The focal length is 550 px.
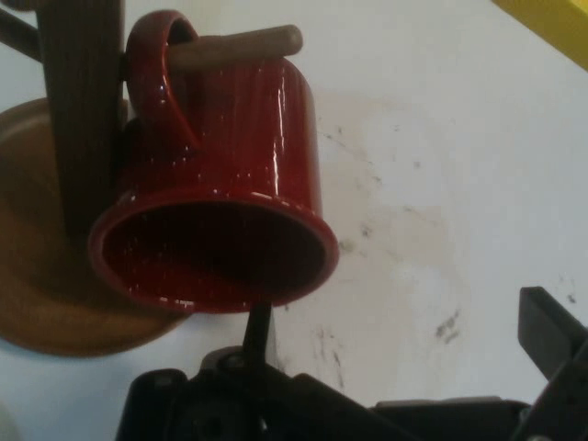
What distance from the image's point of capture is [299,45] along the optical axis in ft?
0.58

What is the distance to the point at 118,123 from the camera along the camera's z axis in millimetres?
210

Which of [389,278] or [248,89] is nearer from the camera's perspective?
[248,89]

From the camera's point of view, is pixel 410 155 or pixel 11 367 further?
pixel 410 155

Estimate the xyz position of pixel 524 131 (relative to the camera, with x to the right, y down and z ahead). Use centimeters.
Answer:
(17.6, -6.8, 42.9)

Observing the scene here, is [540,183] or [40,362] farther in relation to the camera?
[540,183]

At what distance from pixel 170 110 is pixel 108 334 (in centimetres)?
13.3

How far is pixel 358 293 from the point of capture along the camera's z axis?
32.7 cm

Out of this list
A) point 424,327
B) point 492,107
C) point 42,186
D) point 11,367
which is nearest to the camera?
point 11,367

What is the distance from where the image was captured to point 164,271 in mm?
254

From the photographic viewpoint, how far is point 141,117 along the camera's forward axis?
0.19 m

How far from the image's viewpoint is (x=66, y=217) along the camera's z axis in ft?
0.86

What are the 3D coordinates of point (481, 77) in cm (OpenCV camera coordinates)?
(14.8, -11.2, 44.2)

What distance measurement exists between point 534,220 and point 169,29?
0.30m

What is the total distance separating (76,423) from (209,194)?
0.467ft

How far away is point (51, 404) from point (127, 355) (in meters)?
0.04

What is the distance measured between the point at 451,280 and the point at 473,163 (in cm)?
9.7

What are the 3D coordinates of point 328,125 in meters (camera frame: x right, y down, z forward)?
(0.023, -0.064, 0.375)

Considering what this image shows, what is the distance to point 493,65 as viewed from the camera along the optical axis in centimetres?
45.3

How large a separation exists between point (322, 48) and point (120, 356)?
25.5cm

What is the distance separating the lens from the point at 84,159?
0.720 feet

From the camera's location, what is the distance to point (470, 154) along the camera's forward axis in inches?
15.84

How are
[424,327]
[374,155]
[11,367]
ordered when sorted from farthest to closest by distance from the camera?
1. [374,155]
2. [424,327]
3. [11,367]
